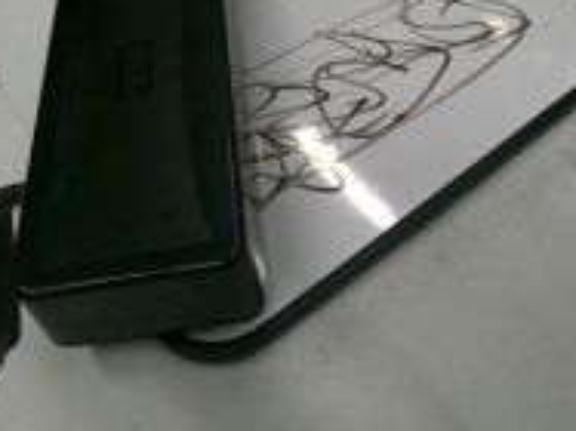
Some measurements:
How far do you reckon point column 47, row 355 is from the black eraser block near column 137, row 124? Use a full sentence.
Going straight from point column 47, row 355 to the black eraser block near column 137, row 124 covers 5.9 cm.

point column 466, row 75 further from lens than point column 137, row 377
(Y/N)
Y

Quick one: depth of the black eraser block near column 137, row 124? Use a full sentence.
Along the camera's viewing axis, the black eraser block near column 137, row 124 is 15.5 cm out.

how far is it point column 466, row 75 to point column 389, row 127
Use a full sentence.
As the crow flies, point column 466, row 75 to point column 389, row 127 is 2.9 cm.

